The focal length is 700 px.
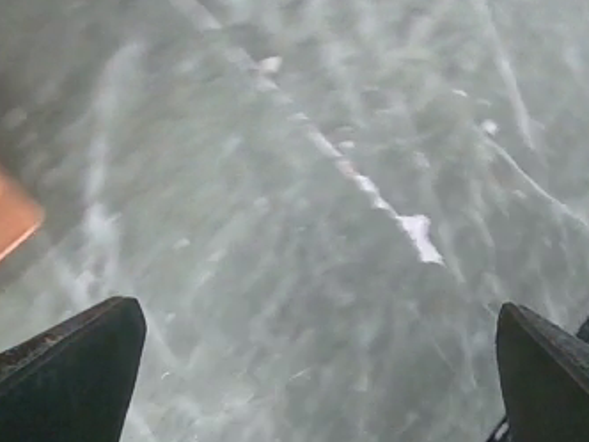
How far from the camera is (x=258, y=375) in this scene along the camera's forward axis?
377 millimetres

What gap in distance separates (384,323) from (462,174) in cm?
10.2

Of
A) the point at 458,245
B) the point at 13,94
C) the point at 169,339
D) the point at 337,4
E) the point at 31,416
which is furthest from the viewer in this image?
the point at 458,245

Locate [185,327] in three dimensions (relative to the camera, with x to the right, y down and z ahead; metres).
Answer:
(-0.056, 0.055, 0.364)

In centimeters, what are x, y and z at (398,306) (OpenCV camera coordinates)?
(6.1, 5.0, 40.3)

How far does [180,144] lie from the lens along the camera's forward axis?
0.361 meters

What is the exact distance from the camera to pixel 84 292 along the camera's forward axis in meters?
0.347

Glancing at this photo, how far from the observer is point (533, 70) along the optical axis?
1.414ft

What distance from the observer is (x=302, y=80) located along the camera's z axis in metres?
0.381

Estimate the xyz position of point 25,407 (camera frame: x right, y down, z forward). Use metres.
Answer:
(-0.039, 0.027, 0.102)

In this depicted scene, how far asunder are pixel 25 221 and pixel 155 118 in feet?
0.261

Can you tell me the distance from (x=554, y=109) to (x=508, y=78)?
0.130ft

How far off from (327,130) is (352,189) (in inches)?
1.40

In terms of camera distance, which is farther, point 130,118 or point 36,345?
point 130,118

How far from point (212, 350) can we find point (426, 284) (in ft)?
0.434

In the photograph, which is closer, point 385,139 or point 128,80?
point 128,80

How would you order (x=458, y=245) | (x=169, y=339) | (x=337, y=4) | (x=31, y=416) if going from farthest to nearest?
(x=458, y=245), (x=337, y=4), (x=169, y=339), (x=31, y=416)

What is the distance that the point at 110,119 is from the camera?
350 millimetres

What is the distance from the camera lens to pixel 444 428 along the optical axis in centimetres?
41.6

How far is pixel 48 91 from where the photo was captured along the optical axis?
34.0 centimetres

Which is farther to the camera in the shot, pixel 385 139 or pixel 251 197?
pixel 385 139

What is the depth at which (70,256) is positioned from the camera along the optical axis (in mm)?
345

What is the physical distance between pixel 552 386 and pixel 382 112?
30.2 cm
